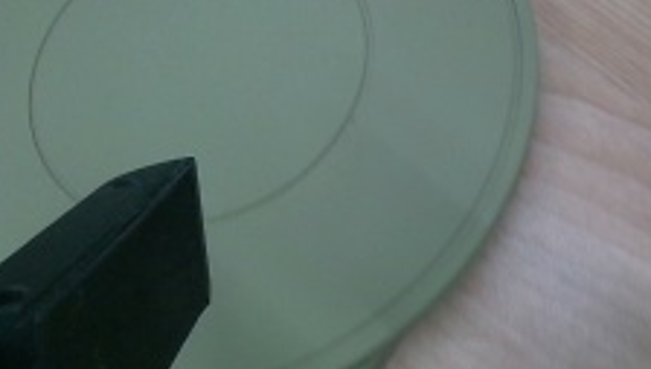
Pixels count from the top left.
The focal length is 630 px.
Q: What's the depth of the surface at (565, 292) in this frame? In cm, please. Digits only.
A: 13.6
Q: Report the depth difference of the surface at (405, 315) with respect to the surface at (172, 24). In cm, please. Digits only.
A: -3.2
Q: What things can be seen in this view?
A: A round green plate-like disc, a dark gripper finger and a wood-grained surface
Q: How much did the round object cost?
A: Can't tell from the photo
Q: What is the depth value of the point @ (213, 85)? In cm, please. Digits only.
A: 15.7
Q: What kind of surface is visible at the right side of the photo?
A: A pale, wood-grained surface
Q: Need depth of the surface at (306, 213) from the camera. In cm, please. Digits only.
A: 14.2
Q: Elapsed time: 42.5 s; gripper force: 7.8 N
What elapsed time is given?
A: 42.5 s
